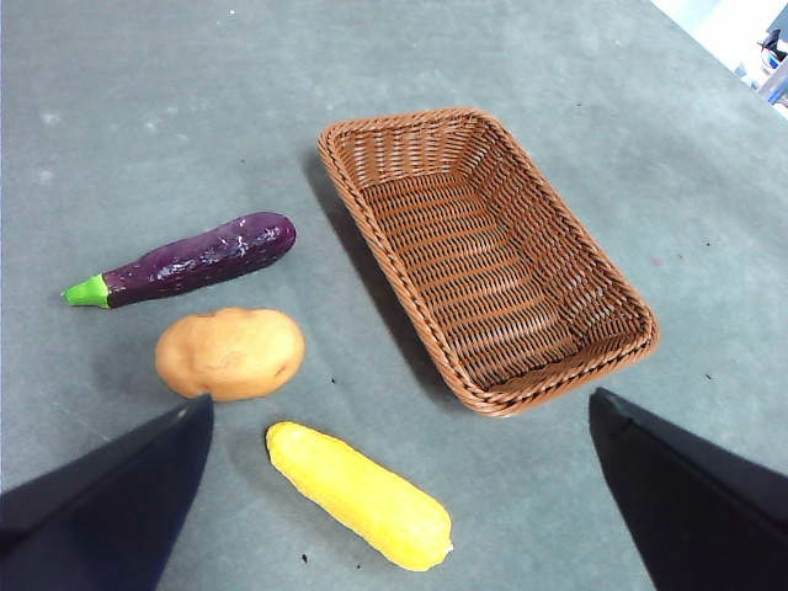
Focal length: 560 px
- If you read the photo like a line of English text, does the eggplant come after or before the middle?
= before
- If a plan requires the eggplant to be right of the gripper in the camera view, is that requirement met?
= no
